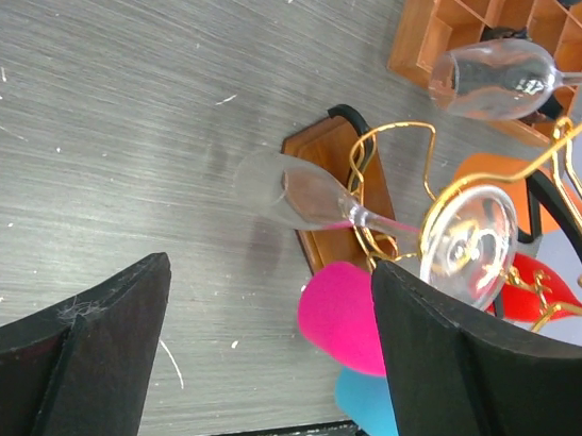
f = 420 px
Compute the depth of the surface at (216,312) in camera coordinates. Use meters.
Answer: 0.456
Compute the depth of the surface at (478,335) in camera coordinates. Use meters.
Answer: 0.080
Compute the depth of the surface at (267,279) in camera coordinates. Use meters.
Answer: 0.483
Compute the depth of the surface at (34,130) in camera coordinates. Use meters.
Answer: 0.330
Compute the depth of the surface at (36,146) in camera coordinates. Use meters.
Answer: 0.333
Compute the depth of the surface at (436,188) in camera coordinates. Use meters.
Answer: 0.598
